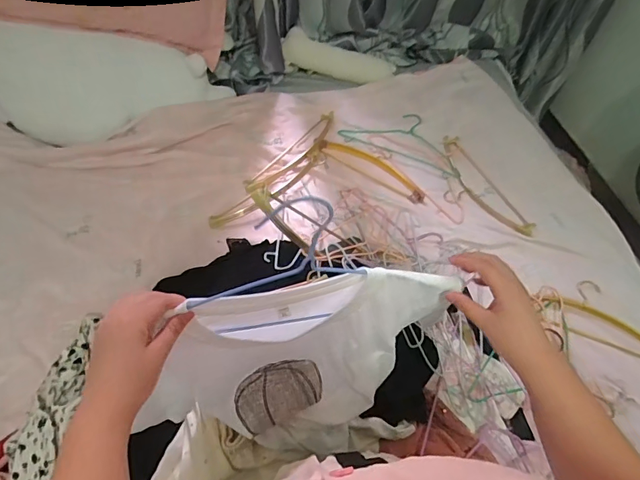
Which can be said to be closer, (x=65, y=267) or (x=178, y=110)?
(x=65, y=267)

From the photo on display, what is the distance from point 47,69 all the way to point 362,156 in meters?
0.85

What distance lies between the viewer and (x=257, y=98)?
1.27 metres

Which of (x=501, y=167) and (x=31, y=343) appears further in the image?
(x=501, y=167)

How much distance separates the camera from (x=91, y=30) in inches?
42.43

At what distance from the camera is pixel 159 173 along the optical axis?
114.1 cm

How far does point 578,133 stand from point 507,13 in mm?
561

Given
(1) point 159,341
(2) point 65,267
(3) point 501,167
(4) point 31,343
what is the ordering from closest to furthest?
(1) point 159,341
(4) point 31,343
(2) point 65,267
(3) point 501,167

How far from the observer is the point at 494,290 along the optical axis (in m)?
0.43

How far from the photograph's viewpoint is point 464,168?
1.18 meters

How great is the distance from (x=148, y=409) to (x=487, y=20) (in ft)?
5.06

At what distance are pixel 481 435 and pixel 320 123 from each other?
0.91m

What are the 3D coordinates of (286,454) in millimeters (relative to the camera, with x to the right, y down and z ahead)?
(-52, 332, 652)

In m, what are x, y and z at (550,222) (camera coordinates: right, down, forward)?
(0.598, -0.046, 1.087)

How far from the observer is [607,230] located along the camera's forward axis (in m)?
1.08

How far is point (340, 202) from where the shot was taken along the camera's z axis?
3.721 feet

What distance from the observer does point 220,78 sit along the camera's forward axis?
1310mm

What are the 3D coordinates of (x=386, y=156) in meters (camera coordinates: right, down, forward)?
(0.190, -0.236, 1.191)

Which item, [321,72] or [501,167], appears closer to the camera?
[501,167]

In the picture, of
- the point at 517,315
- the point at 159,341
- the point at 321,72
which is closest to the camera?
the point at 159,341

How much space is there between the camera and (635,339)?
3.009ft

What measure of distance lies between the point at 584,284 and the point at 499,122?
19.91 inches

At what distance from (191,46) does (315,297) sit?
3.235 ft
